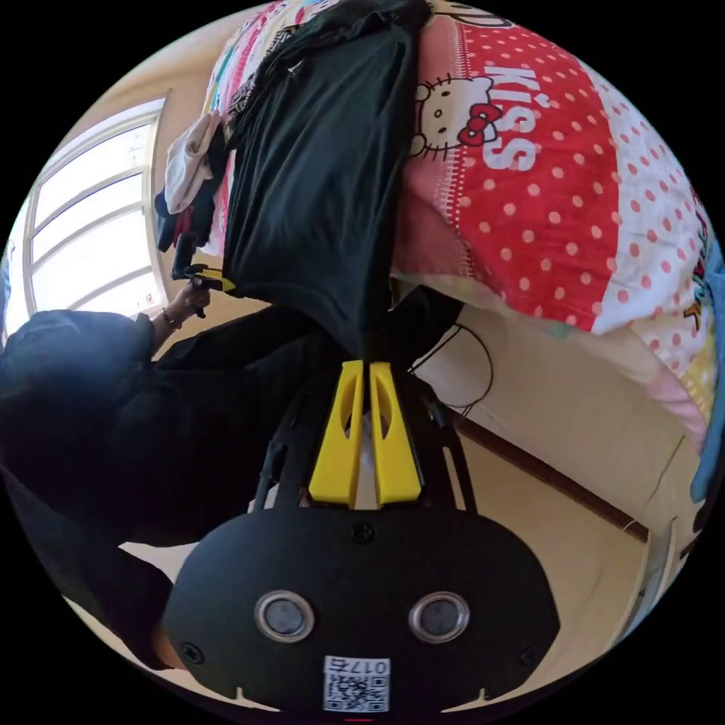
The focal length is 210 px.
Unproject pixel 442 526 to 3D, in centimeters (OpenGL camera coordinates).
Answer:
(2.2, -4.1, -4.5)

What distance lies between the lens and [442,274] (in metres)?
0.148

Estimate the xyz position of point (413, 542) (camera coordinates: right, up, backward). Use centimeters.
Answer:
(1.3, -4.3, -4.2)

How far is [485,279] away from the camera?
0.127 meters

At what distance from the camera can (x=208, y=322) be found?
1.394 m

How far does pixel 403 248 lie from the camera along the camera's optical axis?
155 millimetres

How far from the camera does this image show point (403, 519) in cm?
4.7

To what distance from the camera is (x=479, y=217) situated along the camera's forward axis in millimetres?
108

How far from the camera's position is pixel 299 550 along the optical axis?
40mm

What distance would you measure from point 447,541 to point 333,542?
2.9cm

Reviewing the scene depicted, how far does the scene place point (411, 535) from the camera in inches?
1.72

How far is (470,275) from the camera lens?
133 mm

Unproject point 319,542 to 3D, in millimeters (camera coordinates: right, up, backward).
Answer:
(-10, -43, -42)
